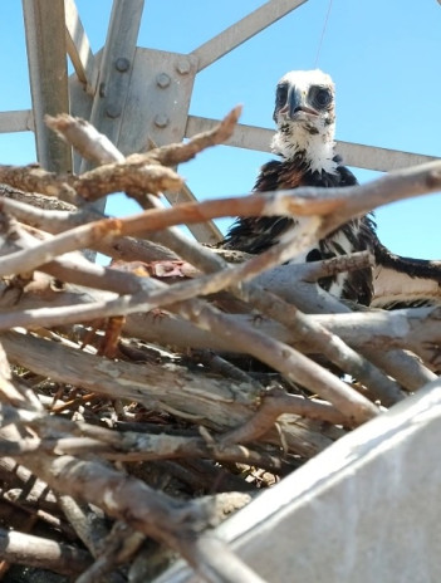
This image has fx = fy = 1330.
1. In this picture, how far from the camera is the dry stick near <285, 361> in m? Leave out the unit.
1.62
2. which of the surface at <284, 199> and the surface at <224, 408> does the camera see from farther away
surface at <224, 408>
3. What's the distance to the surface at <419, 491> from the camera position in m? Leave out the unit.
1.59
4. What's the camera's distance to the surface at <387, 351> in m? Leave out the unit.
1.76
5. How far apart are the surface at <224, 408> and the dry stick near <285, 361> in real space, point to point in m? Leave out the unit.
0.16
